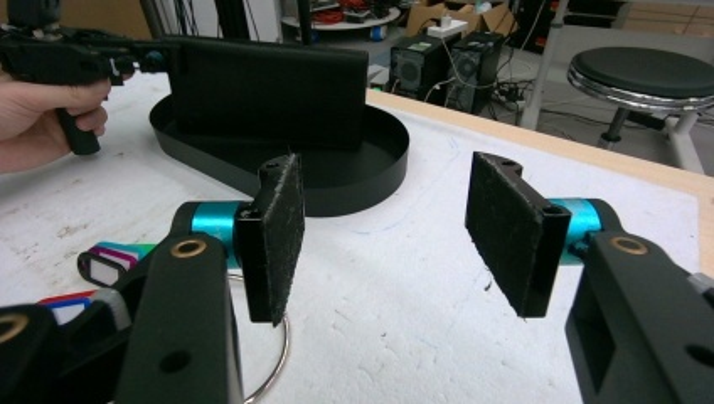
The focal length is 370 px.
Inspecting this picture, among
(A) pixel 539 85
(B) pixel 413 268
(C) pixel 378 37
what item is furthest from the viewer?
(C) pixel 378 37

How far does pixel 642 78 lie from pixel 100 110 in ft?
3.309

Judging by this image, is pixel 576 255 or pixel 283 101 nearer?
pixel 576 255

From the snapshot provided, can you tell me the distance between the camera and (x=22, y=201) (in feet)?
1.063

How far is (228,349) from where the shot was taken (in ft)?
0.167

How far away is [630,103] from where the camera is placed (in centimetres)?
80.3

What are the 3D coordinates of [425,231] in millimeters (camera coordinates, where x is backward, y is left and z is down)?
(-282, -53, 23)

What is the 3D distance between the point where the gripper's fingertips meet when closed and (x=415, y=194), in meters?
0.210

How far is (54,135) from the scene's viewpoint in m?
0.340

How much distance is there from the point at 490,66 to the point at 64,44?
175.0 cm

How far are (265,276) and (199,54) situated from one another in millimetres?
311

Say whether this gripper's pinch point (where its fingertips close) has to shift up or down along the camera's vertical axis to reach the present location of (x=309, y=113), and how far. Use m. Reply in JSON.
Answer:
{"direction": "up", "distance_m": 0.090}

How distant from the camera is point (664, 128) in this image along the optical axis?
1616mm

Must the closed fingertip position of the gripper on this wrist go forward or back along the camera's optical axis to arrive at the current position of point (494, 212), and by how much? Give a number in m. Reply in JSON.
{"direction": "back", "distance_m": 0.017}

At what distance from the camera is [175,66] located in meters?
0.327

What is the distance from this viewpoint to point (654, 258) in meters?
0.066

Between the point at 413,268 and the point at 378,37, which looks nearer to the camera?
the point at 413,268

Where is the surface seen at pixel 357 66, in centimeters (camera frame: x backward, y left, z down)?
(-31.3, -0.1, -11.6)

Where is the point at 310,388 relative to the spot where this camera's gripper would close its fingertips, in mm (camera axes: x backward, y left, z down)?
(-80, 33, 92)

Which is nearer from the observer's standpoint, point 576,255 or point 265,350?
point 576,255

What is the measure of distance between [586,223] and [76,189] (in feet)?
1.316

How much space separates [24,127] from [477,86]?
165.0 centimetres

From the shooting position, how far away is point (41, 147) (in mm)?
334

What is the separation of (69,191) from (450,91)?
1.608 metres

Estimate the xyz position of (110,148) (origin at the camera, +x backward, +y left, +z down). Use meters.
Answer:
(-0.391, 0.265, -0.057)

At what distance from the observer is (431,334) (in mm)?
215

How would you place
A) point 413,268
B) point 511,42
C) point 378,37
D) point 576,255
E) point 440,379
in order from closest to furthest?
1. point 576,255
2. point 440,379
3. point 413,268
4. point 511,42
5. point 378,37
